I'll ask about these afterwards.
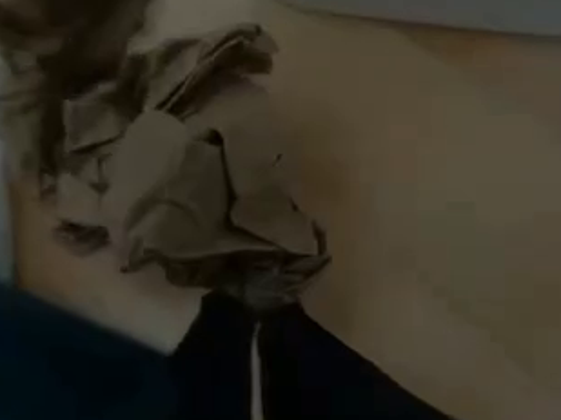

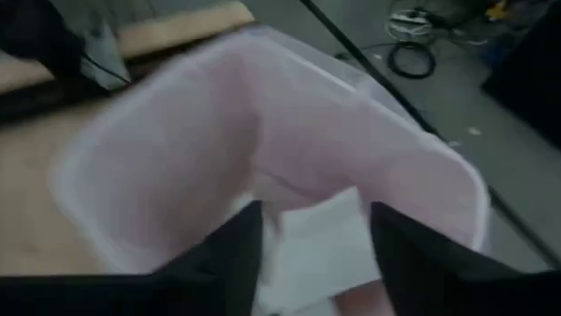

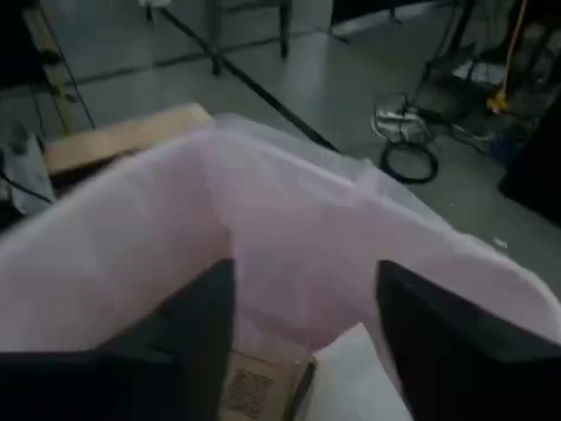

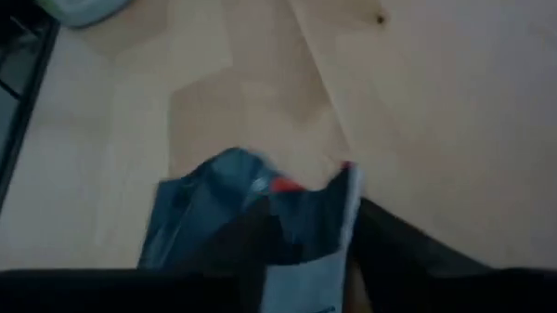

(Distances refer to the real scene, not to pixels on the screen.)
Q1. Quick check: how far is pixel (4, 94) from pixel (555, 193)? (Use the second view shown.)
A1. ~2121 mm

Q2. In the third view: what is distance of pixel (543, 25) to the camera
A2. Pixel (543, 25) sits about 2256 mm away.

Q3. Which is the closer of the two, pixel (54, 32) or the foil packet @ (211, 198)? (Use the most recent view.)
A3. The foil packet @ (211, 198) is the nearer one.

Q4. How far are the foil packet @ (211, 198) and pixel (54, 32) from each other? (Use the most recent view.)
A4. Roughly 165 mm in a straight line.

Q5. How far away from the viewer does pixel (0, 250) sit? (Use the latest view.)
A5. It's 135 mm away.

